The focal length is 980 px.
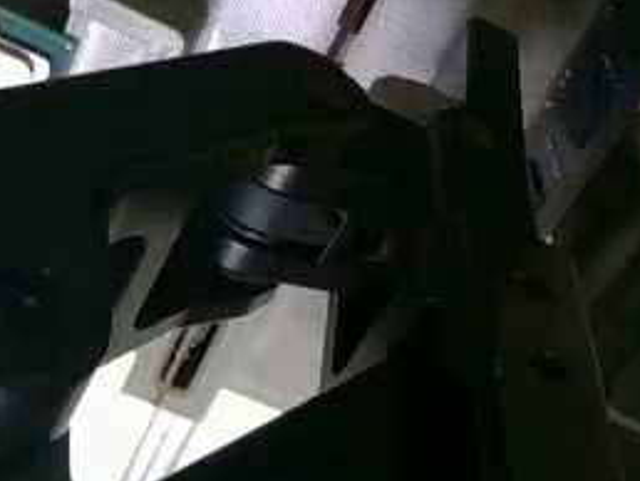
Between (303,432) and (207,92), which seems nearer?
(303,432)

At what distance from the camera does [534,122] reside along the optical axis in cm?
15.5

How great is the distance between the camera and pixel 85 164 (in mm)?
90

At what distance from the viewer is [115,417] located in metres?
0.218

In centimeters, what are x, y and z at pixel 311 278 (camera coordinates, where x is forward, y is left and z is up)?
(11.1, 0.1, -0.4)

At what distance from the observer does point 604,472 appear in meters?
0.073

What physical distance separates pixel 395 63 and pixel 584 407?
8.8cm

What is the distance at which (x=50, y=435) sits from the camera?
0.076 m

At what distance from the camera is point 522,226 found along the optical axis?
0.335 ft

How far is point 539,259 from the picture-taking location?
96 millimetres

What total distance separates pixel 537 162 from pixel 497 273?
6.3 centimetres

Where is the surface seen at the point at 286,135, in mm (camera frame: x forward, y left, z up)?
(105, 3, 11)

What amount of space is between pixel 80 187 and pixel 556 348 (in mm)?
43

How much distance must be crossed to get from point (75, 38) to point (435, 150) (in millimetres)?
67

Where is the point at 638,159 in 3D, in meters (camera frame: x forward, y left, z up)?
(0.130, -0.044, 0.011)

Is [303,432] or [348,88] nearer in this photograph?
[303,432]

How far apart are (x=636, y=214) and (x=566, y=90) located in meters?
0.030

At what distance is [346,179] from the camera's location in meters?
0.107

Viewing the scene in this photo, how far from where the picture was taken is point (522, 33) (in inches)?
5.84

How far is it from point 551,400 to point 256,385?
123mm
